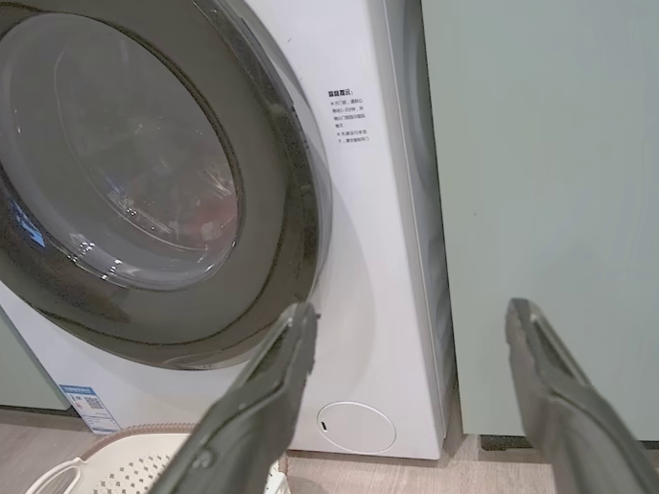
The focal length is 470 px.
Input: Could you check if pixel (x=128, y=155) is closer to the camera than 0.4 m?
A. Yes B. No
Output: B
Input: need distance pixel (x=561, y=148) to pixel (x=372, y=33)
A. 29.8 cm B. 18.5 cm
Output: B
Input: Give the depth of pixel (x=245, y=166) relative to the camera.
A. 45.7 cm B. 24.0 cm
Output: A
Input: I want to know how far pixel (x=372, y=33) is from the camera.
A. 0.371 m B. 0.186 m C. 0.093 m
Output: A
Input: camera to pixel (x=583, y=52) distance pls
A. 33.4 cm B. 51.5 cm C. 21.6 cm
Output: A
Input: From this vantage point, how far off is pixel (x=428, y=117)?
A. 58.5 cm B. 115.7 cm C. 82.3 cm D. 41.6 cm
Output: D
